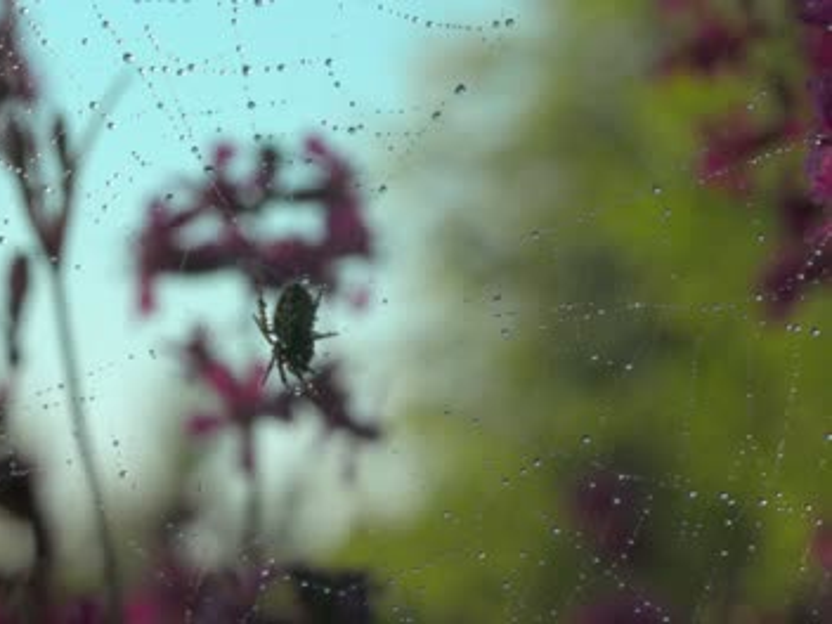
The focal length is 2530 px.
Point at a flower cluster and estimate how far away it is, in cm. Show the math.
Pixel: (242, 213)
Edge pixels: (140, 247), (360, 202)
Size in the image = sqrt((360 - 140)^2 + (247 - 202)^2) = 225 px
Physical size: about 3.7 cm
Depth = focal length * physical size / size in the image = 2530 * 3.7 / 225 = 41.6 cm
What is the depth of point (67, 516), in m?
0.417
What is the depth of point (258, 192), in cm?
41.9
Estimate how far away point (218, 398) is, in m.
0.417
